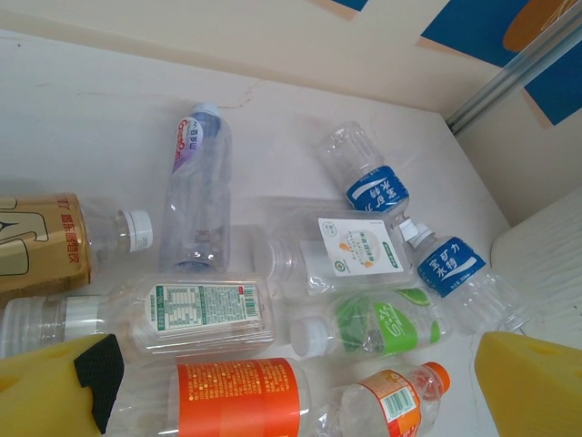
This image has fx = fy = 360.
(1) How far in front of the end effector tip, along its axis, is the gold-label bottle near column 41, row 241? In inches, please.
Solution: Roughly 4.3 inches.
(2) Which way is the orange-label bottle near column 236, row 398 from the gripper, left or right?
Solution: That's left.
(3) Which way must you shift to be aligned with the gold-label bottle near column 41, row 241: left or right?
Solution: Left, as far as I can tell.
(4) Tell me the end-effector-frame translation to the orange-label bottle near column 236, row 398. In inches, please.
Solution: The gripper should go 1.4 inches left, 4.7 inches down and 3.1 inches forward.
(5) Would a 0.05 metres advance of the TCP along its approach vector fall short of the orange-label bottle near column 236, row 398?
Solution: Yes
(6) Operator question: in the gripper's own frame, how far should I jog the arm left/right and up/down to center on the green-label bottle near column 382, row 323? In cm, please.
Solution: To line the gripper up with the green-label bottle near column 382, row 323 in its own frame, it should move 7.5 centimetres right and 14.3 centimetres down.
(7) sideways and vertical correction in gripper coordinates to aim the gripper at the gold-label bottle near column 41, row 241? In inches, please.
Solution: The alignment correction needed for the gold-label bottle near column 41, row 241 in gripper coordinates is 5.8 inches left and 1.2 inches down.
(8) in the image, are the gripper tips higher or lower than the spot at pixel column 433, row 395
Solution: The gripper tips are higher in the image.
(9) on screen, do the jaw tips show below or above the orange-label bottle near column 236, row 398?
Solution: In the frame, the jaw tips are above the orange-label bottle near column 236, row 398.
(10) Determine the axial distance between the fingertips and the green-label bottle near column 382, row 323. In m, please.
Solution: 0.169 metres from the fingertips.
